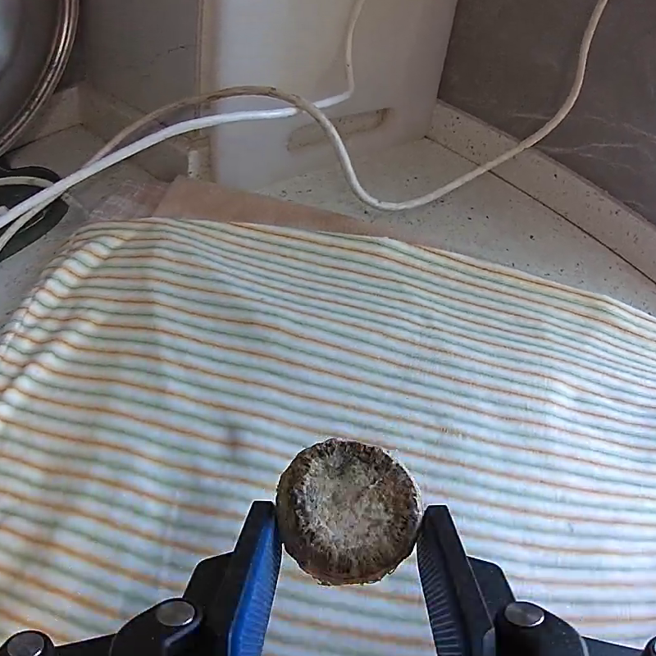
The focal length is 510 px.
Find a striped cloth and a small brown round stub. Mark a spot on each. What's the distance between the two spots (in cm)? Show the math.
Striped cloth: at (149, 393), depth ≈ 23.9 cm
Small brown round stub: at (345, 503), depth ≈ 11.3 cm
Gap in the image plane ≈ 10.1 cm
Depth gap = 23.9 - 11.3 = 12.6 cm
Total distance = √(gap in the image plane² + depth gap²) = √(10.1² + 12.6²) = 16.1 cm
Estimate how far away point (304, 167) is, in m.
0.420
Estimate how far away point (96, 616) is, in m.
0.173
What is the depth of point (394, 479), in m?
0.117
